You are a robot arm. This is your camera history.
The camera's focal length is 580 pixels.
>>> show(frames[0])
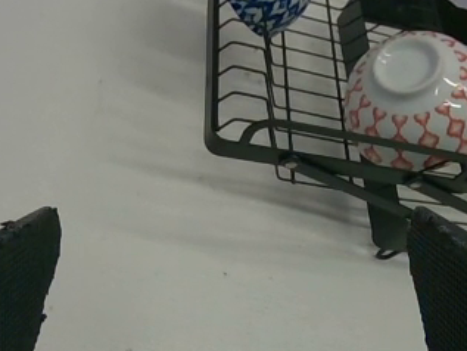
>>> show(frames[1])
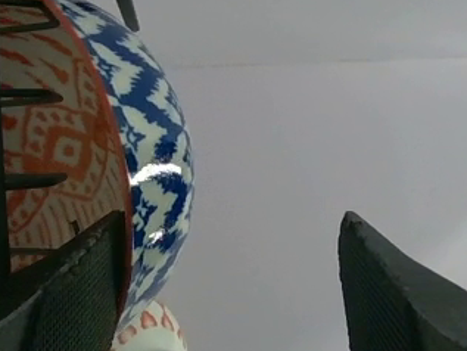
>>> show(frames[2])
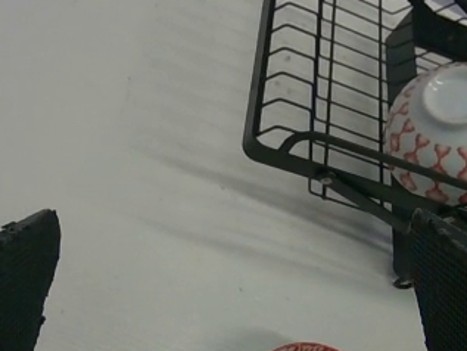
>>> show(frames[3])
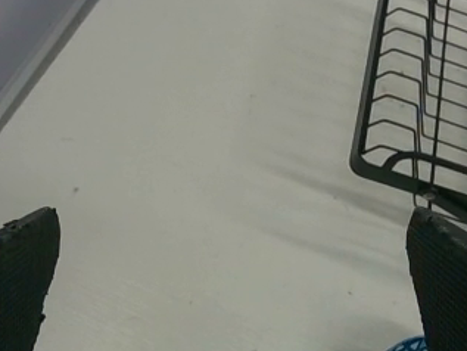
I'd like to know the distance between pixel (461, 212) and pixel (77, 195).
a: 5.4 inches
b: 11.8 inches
b
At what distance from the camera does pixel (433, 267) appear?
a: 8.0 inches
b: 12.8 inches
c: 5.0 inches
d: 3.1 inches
c
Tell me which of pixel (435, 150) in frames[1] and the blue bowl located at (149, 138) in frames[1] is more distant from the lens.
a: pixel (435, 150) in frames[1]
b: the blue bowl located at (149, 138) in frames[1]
a
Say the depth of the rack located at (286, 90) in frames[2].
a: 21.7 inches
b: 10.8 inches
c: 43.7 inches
a
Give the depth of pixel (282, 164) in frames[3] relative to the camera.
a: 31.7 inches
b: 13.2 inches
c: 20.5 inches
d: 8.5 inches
c
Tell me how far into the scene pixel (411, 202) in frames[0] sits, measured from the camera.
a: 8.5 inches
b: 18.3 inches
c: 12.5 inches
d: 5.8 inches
b
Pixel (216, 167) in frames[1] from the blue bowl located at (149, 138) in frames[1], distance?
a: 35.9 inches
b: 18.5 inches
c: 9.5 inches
a
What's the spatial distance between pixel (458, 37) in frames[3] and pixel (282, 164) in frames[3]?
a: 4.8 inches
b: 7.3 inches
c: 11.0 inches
c
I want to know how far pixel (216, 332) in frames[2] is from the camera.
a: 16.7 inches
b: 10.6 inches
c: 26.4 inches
a
